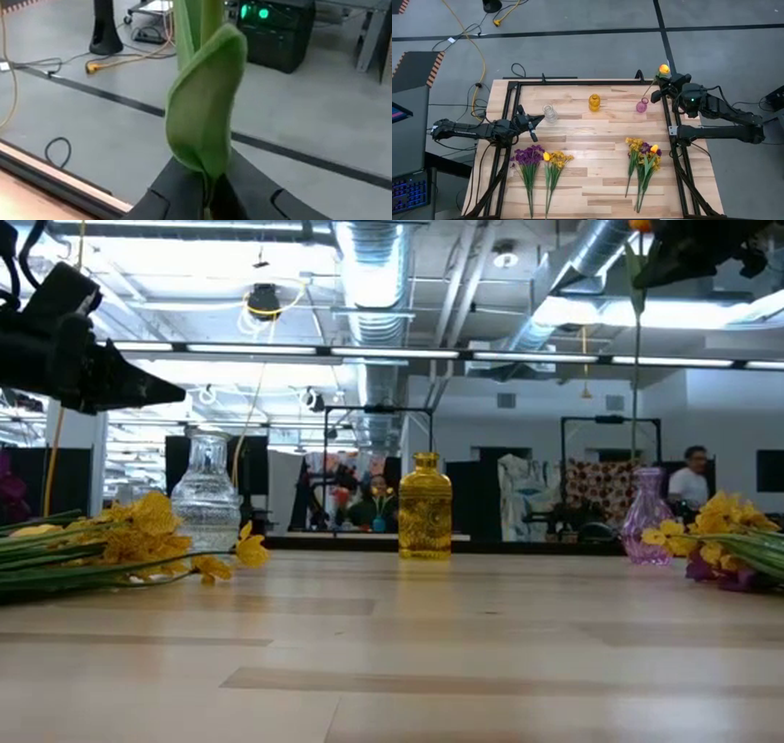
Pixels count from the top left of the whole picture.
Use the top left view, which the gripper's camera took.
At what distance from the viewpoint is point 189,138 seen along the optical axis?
92mm

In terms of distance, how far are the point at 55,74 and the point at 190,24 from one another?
8.904 feet

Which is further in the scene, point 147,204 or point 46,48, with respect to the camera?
point 46,48

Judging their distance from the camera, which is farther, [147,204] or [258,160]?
[258,160]

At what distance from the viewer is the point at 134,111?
7.519 feet

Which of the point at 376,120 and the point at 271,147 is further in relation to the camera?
the point at 376,120

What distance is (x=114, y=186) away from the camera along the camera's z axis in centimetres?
176.1

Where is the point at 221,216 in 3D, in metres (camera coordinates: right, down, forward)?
(0.006, 0.024, 0.085)

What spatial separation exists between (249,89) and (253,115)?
31.1cm

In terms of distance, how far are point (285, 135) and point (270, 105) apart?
30.7 centimetres

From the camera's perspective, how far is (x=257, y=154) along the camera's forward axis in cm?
198.2

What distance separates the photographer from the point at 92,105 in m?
2.325

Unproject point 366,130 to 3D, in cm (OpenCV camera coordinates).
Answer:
(97.3, 11.7, 223.4)

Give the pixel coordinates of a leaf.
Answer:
[205, 116]

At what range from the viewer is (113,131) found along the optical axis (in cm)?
211.4

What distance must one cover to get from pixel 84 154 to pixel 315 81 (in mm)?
1667

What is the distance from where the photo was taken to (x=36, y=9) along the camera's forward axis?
3.615 metres

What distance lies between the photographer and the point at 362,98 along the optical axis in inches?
100.14
